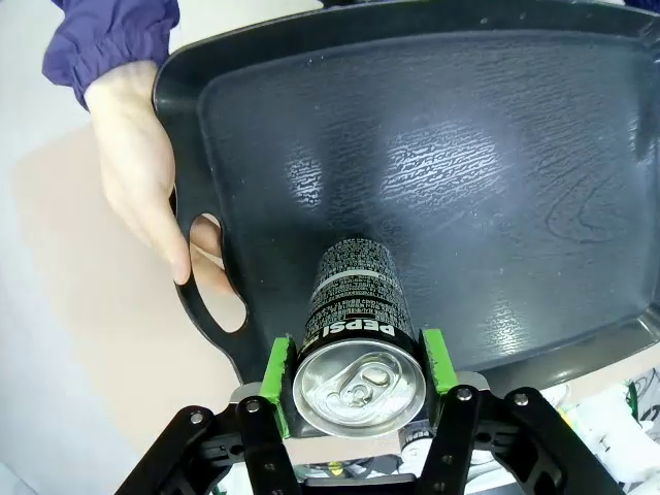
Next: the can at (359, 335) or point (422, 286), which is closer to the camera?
The can at (359, 335).
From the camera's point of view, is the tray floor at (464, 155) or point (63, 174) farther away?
Point (63, 174).
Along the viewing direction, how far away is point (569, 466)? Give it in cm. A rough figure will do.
7 cm.
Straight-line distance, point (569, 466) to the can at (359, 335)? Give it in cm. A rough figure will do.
8 cm.
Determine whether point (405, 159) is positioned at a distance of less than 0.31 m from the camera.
Yes.
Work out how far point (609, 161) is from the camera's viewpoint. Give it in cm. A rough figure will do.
23 cm.
